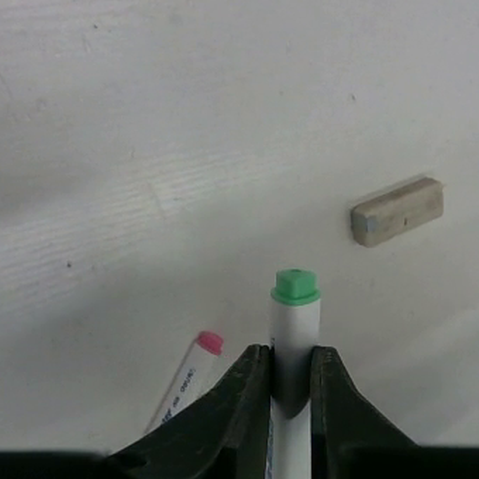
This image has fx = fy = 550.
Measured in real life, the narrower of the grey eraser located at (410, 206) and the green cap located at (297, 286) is the green cap.
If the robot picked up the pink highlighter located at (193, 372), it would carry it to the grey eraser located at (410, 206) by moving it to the right in the frame.
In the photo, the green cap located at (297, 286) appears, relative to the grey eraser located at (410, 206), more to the left.
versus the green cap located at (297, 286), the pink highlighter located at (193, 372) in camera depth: farther
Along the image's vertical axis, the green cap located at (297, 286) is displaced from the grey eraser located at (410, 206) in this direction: down.
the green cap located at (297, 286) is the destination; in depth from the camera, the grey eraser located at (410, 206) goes closer
